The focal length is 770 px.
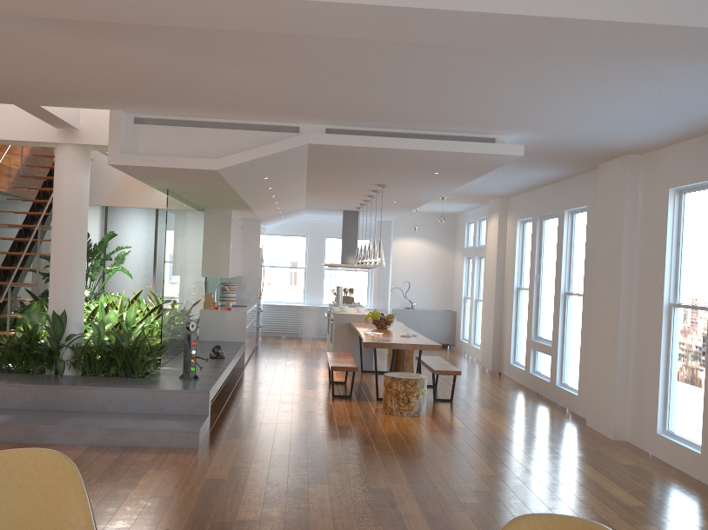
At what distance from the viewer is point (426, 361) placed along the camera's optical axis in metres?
9.62

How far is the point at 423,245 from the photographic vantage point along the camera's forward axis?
1588cm

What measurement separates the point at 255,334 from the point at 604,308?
23.6ft

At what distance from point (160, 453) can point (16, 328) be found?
10.5 ft

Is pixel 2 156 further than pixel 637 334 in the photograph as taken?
Yes

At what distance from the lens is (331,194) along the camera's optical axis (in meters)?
10.7

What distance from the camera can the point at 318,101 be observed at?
5.55 m

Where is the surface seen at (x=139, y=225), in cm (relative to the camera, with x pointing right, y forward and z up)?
(-325, 1167, 60)

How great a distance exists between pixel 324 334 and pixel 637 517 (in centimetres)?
1150

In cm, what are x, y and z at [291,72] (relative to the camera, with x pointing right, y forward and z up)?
(-38, 476, 119)

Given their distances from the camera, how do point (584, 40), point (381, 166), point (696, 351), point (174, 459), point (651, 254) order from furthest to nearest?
point (381, 166) → point (651, 254) → point (696, 351) → point (174, 459) → point (584, 40)

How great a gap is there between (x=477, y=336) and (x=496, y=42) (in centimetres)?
1060

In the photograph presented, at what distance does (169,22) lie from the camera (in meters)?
3.60

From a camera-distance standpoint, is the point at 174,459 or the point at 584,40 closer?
the point at 584,40

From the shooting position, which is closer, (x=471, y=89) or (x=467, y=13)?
(x=467, y=13)

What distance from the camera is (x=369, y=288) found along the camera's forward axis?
16427mm

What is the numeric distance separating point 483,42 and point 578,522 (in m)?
2.24

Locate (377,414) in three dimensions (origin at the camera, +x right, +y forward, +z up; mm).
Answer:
(241, 8057, -1562)

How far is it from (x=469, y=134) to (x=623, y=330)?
8.03 ft

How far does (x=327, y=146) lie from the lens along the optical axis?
6.46 metres

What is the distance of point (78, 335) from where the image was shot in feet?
24.4

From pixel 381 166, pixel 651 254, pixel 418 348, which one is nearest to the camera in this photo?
pixel 651 254

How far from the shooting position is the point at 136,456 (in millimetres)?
5873
